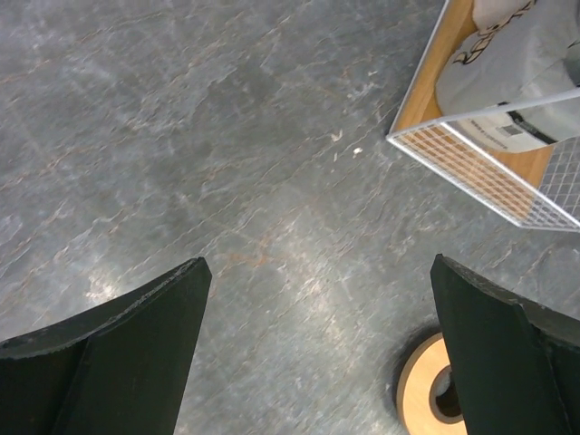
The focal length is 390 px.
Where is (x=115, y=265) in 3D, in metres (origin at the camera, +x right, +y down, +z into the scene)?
(-0.133, 0.037, 0.312)

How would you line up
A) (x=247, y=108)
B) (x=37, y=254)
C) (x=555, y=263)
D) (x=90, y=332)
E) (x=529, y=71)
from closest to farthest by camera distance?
(x=90, y=332), (x=529, y=71), (x=37, y=254), (x=247, y=108), (x=555, y=263)

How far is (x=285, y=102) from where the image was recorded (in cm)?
34.5

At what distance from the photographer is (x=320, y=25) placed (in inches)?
13.83

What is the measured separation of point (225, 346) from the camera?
0.337 m

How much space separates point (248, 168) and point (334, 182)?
8.0 centimetres

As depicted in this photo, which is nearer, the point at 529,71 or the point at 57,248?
the point at 529,71

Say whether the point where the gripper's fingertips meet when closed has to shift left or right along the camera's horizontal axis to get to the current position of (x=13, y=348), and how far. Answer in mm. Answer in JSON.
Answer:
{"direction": "left", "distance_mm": 61}

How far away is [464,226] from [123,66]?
1.144ft

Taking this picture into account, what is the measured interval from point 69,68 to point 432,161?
1.038 feet

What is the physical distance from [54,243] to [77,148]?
0.072m

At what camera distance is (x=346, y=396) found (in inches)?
14.56

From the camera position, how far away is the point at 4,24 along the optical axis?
11.33 inches

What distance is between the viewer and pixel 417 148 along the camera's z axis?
0.365 meters

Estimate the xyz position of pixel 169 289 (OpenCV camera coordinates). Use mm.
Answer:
(-34, 21, 115)

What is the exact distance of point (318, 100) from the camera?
13.89 inches

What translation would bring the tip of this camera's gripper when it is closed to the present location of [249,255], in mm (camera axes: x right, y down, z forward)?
(-45, 13, 191)

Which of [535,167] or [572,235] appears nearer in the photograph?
[535,167]

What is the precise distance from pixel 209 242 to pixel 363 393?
0.209 m

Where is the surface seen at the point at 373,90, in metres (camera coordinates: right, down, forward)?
(0.080, -0.122, 0.368)

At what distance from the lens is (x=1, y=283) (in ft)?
0.958

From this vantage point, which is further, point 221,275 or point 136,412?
point 221,275

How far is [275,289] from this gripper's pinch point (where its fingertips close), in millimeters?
205

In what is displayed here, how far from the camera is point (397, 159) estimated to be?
0.377 meters

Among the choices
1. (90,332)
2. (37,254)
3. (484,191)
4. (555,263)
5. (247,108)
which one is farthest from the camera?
(555,263)

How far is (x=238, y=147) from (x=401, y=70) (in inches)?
7.08

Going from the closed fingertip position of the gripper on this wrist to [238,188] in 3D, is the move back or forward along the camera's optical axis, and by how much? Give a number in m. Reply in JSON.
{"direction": "forward", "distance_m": 0.187}
